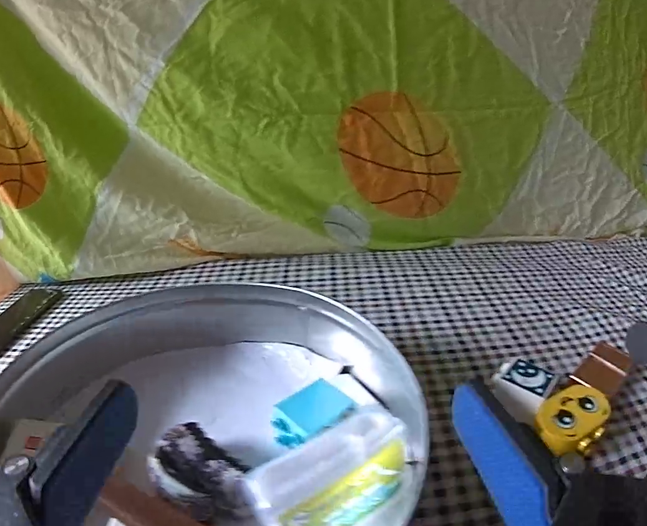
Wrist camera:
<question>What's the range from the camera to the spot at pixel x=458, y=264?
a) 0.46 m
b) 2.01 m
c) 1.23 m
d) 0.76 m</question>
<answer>a</answer>
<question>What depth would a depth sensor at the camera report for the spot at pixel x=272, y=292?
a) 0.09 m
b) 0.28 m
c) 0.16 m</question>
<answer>b</answer>
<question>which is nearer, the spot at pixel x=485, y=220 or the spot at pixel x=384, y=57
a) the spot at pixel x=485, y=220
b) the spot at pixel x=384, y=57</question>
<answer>b</answer>
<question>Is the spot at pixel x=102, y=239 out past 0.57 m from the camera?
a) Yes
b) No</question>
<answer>b</answer>
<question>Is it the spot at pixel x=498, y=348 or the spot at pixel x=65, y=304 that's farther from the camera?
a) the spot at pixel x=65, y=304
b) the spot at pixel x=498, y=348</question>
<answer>a</answer>
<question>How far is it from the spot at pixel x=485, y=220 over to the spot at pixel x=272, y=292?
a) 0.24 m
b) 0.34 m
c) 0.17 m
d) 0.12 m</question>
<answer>b</answer>
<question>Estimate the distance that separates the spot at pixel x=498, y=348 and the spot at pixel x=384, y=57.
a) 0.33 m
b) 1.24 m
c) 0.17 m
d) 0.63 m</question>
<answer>a</answer>
